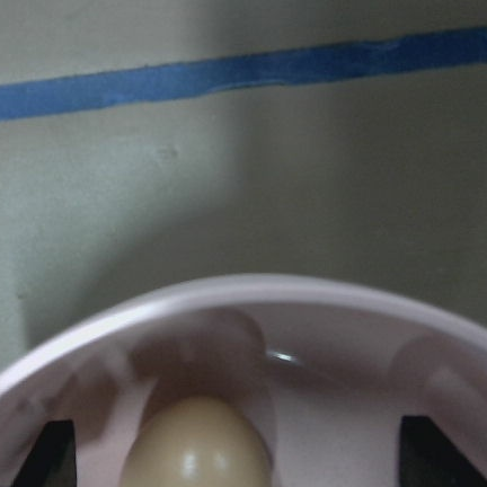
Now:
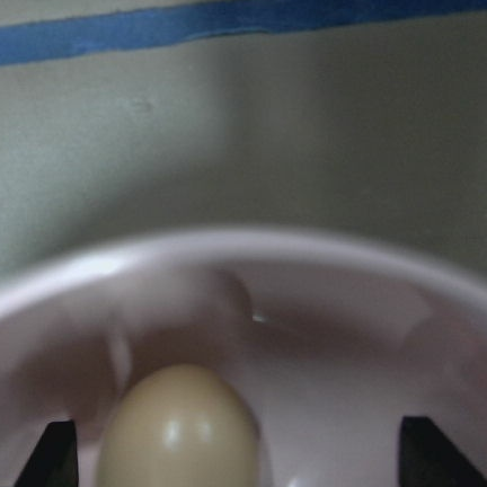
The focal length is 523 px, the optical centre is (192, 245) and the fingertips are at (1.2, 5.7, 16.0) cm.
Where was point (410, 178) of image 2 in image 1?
[423, 219]
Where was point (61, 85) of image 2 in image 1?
[92, 134]
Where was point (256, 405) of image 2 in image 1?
[269, 433]
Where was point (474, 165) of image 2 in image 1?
[484, 206]
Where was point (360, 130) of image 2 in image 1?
[373, 173]
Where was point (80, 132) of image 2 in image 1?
[109, 177]
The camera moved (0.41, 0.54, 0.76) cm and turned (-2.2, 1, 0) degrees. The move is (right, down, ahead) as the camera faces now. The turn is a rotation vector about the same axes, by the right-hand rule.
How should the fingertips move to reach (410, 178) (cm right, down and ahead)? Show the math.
Match in image 1: (423, 219)
Lens distortion: small
With the camera's turn undone = (423, 219) rotated by (2.2, -1, 0) degrees = (413, 199)
Disparity in y = 199 - 178 = 21 px
Pixels from centre = 199 - 245 = -46 px
Depth = (focal length · move down - pixels from centre · move ahead) / disparity = (523 · 0.54 - (-46) · 0.76) / 21 = (282.42 - (-34.96)) / 21 = 317.38 / 21 = 15.1 cm
Right of the camera = (x - centre x) · depth / focal length = (410 - 192) · 15.1 / 523 = 6.3 cm
Down from the camera = (y - centre y) · depth / focal length = (178 - 245) · 15.1 / 523 = -1.9 cm
From the fingertips = (right, down, depth) - fingertips = (6.3, -1.9, 15.1) - (1.2, 5.7, 16.0) = (5.1, -7.6, -0.9) cm
Between the fingers? no
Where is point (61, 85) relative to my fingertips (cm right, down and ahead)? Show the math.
Match in image 1: (92, 134)
Lens distortion: small
With the camera's turn undone = (92, 134) rotated by (2.2, -1, 0) degrees = (82, 112)
Disparity in y = 112 - 85 = 27 px
Pixels from centre = 112 - 245 = -133 px
Depth = (focal length · move down - pixels from centre · move ahead) / disparity = (523 · 0.54 - (-133) · 0.76) / 27 = (282.42 - (-101.08)) / 27 = 383.5 / 27 = 14.2 cm
Right of the camera = (x - centre x) · depth / focal length = (61 - 192) · 14.2 / 523 = -3.6 cm
Down from the camera = (y - centre y) · depth / focal length = (85 - 245) · 14.2 / 523 = -4.3 cm
From the fingertips = (right, down, depth) - fingertips = (-3.6, -4.3, 14.2) - (1.2, 5.7, 16.0) = (-4.8, -10.0, -1.8) cm
Between the fingers? no
